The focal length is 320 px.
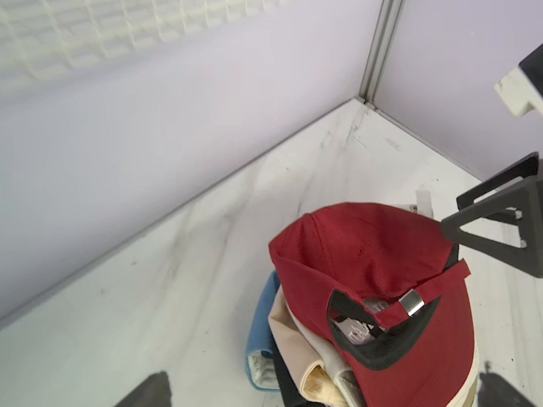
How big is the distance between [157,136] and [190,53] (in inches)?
3.95

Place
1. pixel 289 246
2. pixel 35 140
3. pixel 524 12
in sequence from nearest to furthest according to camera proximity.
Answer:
pixel 289 246 → pixel 35 140 → pixel 524 12

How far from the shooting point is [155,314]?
1.324 ft

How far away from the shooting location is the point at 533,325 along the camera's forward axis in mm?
395

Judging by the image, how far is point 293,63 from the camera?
1.705ft

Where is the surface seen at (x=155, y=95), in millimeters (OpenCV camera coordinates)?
(-124, -112, 391)

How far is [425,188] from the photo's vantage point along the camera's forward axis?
547mm

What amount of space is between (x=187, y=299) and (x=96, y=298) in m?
0.099

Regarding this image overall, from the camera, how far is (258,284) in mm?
429

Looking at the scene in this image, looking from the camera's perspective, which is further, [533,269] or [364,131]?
[364,131]

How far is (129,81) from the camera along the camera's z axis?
36.3 centimetres

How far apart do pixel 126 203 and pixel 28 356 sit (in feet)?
0.577

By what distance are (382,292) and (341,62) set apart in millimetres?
452

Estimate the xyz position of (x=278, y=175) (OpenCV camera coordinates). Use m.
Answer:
(0.016, -0.043, 0.548)

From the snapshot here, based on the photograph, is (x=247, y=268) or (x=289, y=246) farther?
(x=247, y=268)

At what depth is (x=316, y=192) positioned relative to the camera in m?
0.528

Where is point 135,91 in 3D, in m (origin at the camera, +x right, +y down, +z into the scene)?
(-0.137, -0.110, 0.373)

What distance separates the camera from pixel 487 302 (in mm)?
415

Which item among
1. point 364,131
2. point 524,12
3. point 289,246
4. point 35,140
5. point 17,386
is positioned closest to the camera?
point 289,246

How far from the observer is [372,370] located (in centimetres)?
24.9

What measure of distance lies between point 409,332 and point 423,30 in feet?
1.787

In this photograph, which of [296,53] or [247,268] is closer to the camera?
[247,268]

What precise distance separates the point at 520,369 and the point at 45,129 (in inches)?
22.84
